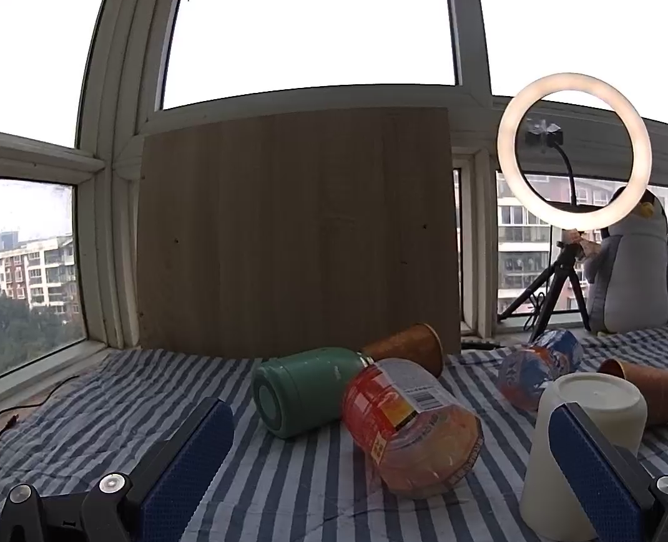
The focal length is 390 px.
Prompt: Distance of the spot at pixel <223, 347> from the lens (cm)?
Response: 61.8cm, roughly.

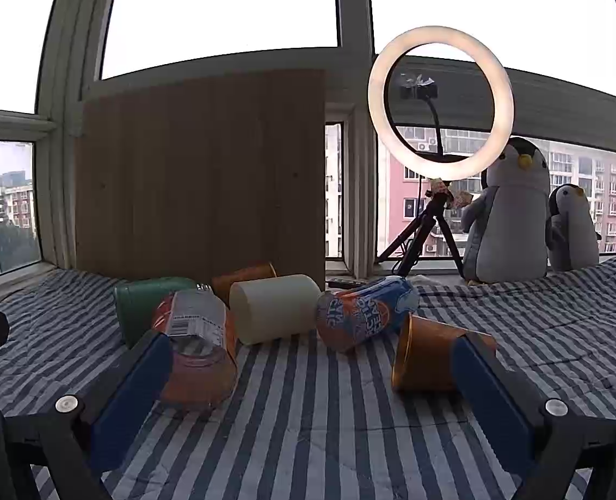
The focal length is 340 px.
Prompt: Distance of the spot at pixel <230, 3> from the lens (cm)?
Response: 58.9cm, roughly.

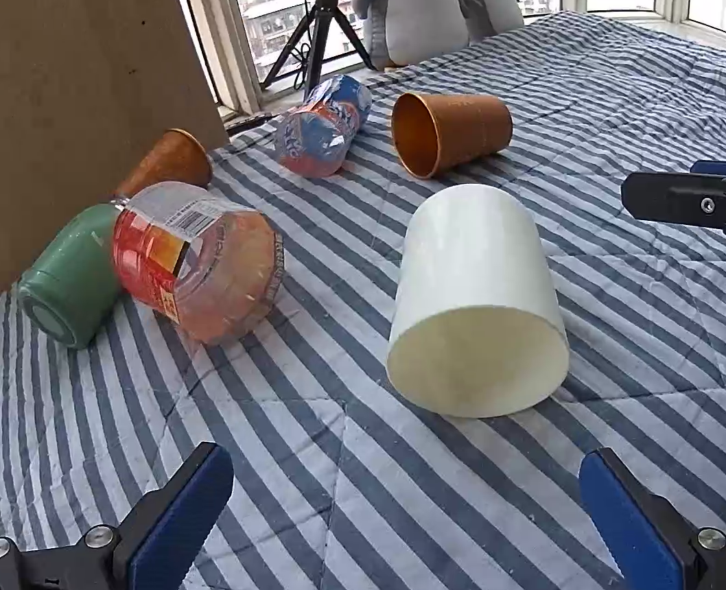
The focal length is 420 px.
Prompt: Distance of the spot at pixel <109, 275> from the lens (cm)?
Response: 28.9cm, roughly.

